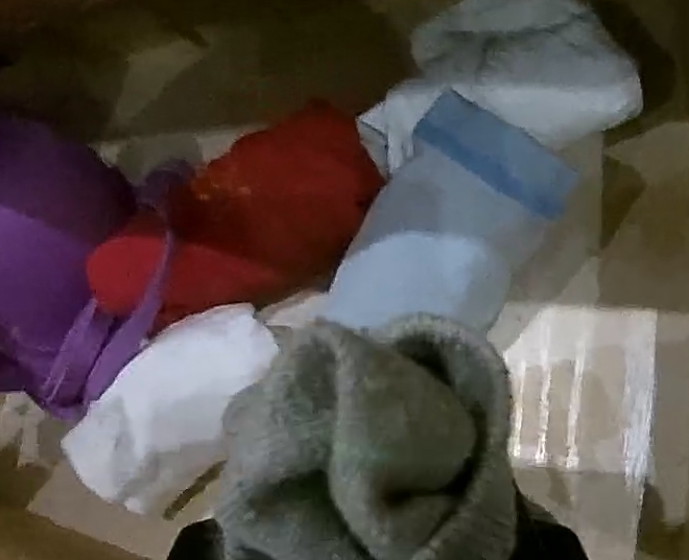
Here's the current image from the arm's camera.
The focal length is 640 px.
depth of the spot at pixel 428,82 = 0.232m
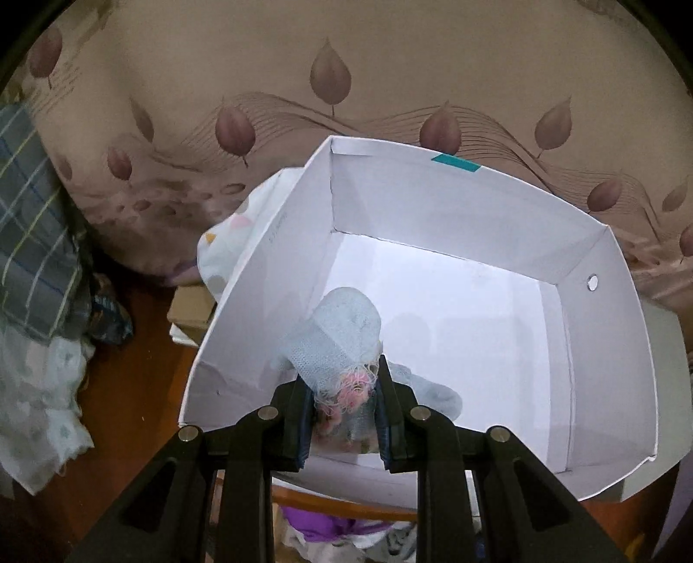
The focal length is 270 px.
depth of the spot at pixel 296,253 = 0.188m
